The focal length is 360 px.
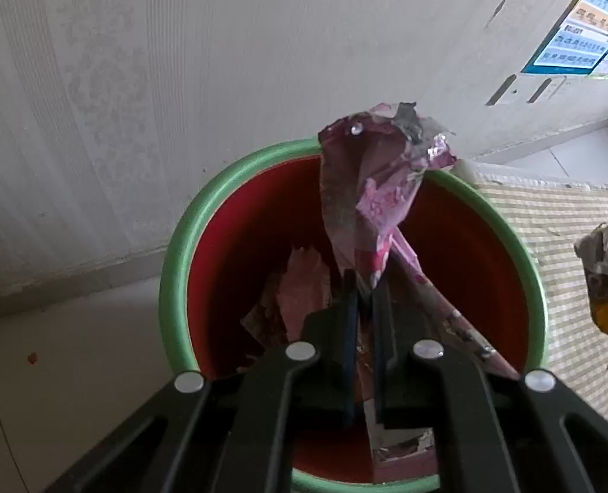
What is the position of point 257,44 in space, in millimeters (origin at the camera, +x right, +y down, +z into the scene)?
(-52, -190, 305)

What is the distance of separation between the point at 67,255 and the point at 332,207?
54.9 centimetres

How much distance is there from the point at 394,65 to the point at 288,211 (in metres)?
0.262

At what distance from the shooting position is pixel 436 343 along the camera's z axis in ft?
0.263

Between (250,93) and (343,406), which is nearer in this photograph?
(343,406)

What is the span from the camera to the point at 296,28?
304 mm

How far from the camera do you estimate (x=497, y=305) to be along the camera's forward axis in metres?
0.248

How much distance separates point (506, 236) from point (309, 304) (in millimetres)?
189

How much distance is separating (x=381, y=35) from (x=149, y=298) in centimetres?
60.7

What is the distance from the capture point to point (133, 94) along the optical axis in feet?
0.985

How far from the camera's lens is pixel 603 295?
0.355 ft

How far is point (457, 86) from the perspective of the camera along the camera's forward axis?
1.670 feet

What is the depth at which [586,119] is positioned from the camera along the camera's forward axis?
1.027 meters

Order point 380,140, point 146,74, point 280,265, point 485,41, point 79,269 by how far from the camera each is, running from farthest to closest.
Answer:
point 79,269, point 485,41, point 280,265, point 146,74, point 380,140

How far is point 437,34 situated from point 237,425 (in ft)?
1.542

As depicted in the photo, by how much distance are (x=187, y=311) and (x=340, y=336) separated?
11.7cm

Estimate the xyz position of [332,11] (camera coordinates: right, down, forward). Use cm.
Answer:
(2.1, -22.8, 29.8)

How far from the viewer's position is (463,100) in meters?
0.555

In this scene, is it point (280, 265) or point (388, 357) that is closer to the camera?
point (388, 357)

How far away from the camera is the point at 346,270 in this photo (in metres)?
0.111

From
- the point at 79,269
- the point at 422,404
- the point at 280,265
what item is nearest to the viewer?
the point at 422,404

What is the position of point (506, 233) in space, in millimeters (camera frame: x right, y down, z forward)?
(149, -6, 238)
